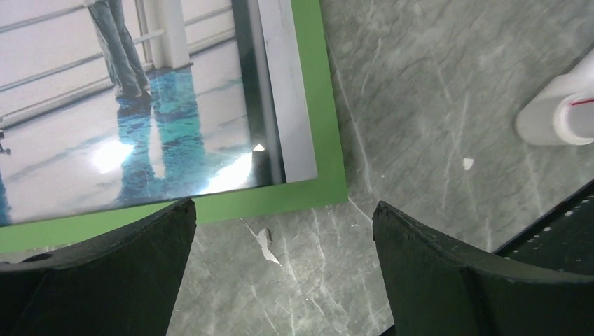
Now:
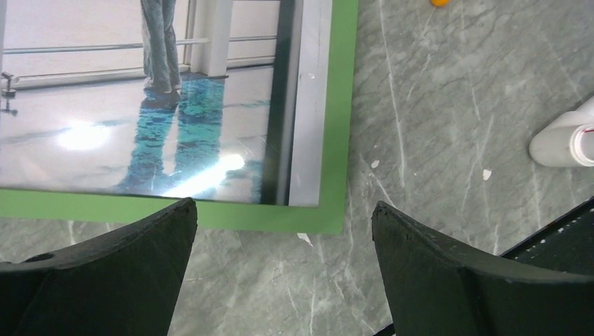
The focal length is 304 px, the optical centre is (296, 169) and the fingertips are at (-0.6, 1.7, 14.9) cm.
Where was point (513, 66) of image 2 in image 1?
[486, 32]
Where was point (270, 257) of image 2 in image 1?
[241, 283]
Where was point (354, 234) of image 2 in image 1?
[326, 248]
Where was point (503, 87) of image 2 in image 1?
[476, 58]
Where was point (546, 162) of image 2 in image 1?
[535, 142]
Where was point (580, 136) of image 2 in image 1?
[565, 111]
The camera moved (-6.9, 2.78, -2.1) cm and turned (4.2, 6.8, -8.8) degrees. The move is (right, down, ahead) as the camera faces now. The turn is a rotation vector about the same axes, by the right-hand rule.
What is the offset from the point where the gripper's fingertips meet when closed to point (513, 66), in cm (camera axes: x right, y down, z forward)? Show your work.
Same point in image 1: (486, 32)
Lens distortion: small
Corrected for the turn = (486, 32) rotated by (-4.2, -6.8, 8.8) degrees = (450, 91)
Parallax in x = 450 − 513 = -63 px
Pixels from centre = 450 − 296 = 154 px
Depth = (focal length × move right − pixels from centre × move ahead) / parallax = (304 × (-6.9) − 154 × (-2.1)) / (-63) = (-2097.6 − (-323.4)) / (-63) = -1774.2 / (-63) = 28.2 cm
Right of the camera ≈ 20.5 cm
Down from the camera ≈ -9.8 cm
Offset = (right, down, depth) − fingertips = (20.5, -9.8, 28.2) − (-0.6, 1.7, 14.9) = (21.1, -11.5, 13.3) cm
If I closed now, would that point be between the fingertips? no
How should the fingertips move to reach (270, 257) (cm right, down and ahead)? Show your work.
Same point in image 1: (241, 283)
Lens distortion: small
Corrected for the turn = (241, 283) rotated by (-4.2, -6.8, 8.8) degrees = (181, 300)
Parallax in x = 181 − 270 = -89 px
Pixels from centre = 181 − 296 = -115 px
Depth = (focal length × move right − pixels from centre × move ahead) / parallax = (304 × (-6.9) − (-115) × (-2.1)) / (-89) = (-2097.6 − 241.5) / (-89) = -2339.1 / (-89) = 26.3 cm
Right of the camera = (x − centre x) × depth / focal length = (270 − 296) × 26.3 / 304 = -2.2 cm
Down from the camera = (y − centre y) × depth / focal length = (257 − 169) × 26.3 / 304 = 7.6 cm
Offset = (right, down, depth) − fingertips = (-2.2, 7.6, 26.3) − (-0.6, 1.7, 14.9) = (-1.6, 5.9, 11.4) cm
If I closed now, would that point be between the fingertips? no
